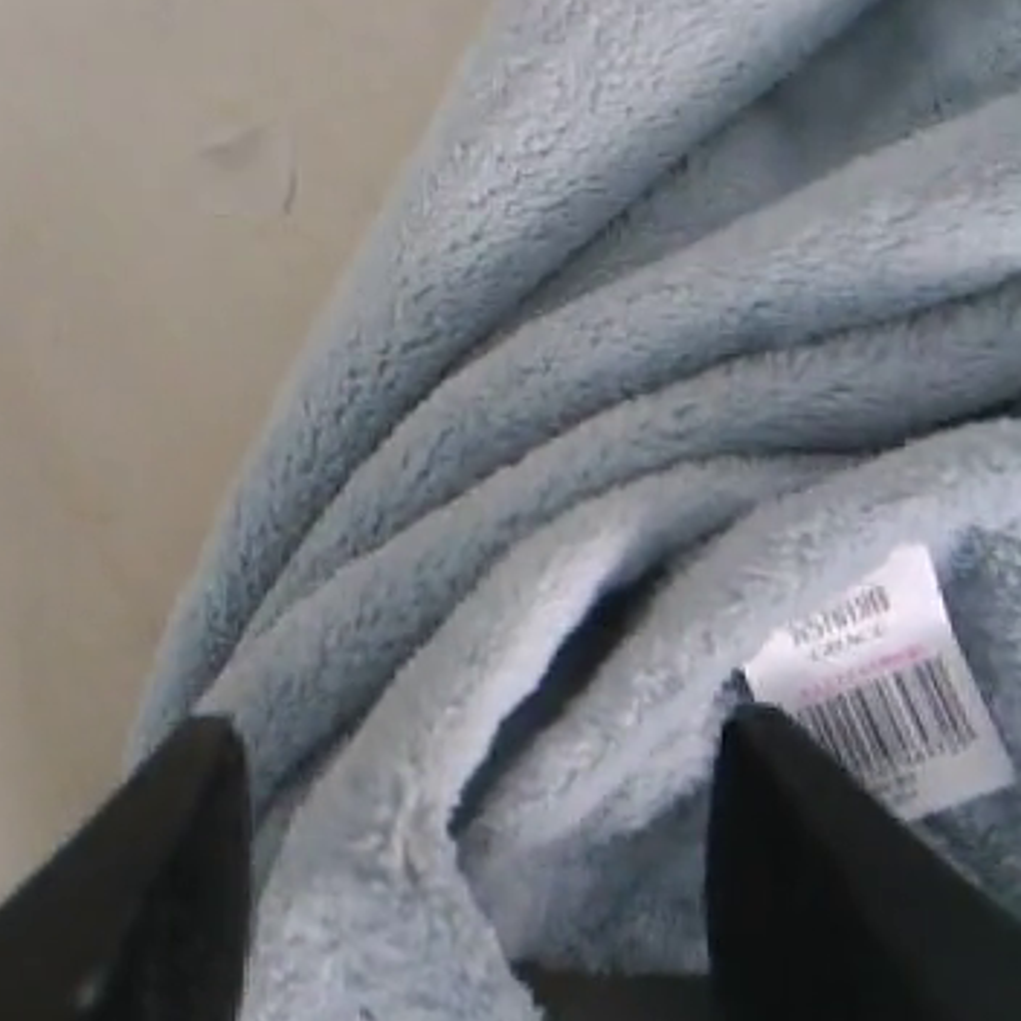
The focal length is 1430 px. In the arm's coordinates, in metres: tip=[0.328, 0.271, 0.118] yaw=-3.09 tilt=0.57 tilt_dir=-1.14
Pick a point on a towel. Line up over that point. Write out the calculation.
Towel: pixel (793, 332)
Where the gripper would land: (580, 772)
Offset right in the picture: about 0.027 m
Offset up in the picture: about 0.062 m
Picture right, in the arm's axes = (cos(yaw), sin(yaw)) = (cos(-3.09), sin(-3.09)) = (-0.999, -0.052)
Picture up, in the arm's axes = (-sin(yaw), cos(yaw)) = (0.052, -0.999)
Move = offset right * picture right + offset up * picture up = 0.027 * (-0.999, -0.052) + 0.062 * (0.052, -0.999) = (-0.024, -0.063) m
Target = tip + move = (0.328, 0.271) + (-0.024, -0.063) = (0.304, 0.208) m
Length of the move = sqrt((-0.024)^2 + (-0.063)^2) = 0.067 m
Lined up before the move (within 0.02 m)? 0.067 >= 0.02, so no
